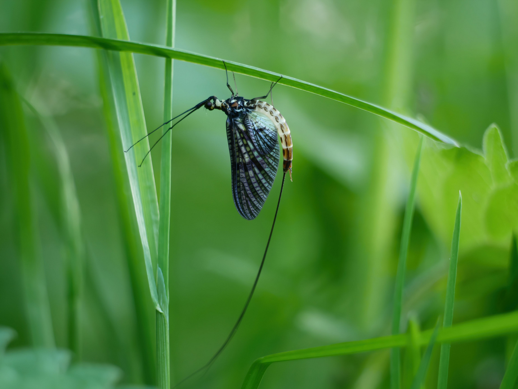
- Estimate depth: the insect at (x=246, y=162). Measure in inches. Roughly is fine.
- Around 3in
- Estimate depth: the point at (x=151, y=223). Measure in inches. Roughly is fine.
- Around 2in
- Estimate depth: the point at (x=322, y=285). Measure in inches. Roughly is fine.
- Around 4in
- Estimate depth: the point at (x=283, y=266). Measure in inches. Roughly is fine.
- Around 4in
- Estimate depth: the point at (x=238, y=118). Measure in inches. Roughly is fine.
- Around 3in
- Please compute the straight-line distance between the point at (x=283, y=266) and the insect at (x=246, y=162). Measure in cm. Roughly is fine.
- Around 3cm
